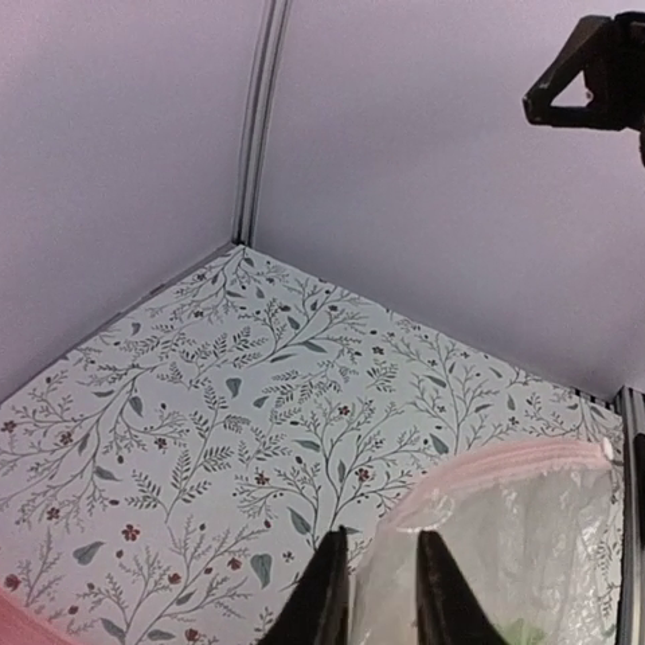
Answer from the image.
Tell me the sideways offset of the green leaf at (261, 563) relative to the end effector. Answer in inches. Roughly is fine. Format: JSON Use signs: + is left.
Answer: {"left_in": 4}
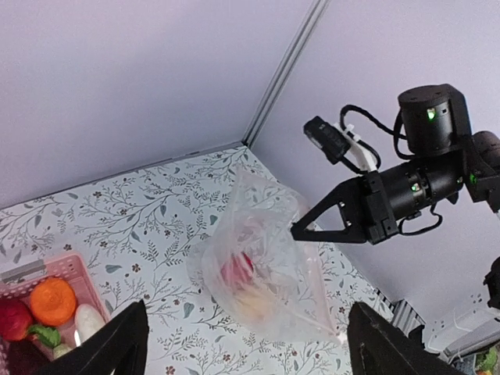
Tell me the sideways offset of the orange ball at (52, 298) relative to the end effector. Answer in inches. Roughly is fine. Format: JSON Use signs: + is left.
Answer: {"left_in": 12}
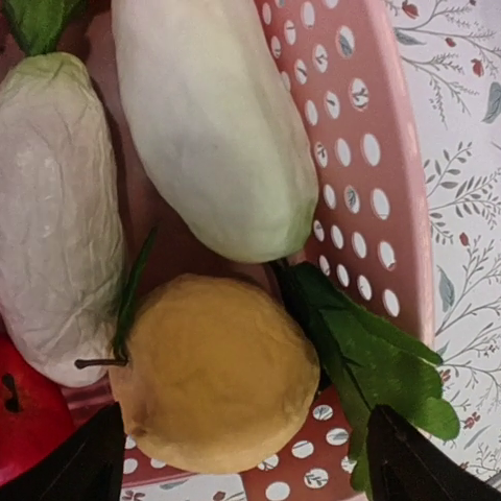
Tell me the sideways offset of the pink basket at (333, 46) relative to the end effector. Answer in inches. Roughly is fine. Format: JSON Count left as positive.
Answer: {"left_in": -1}
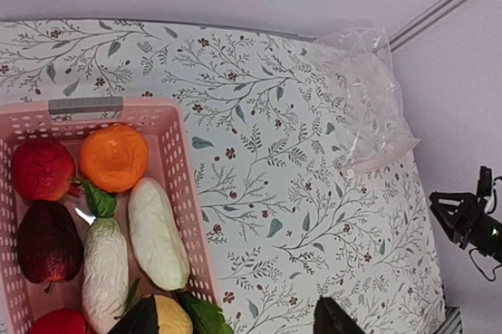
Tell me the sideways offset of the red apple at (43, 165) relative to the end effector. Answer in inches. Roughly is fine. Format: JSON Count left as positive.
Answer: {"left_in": 7}
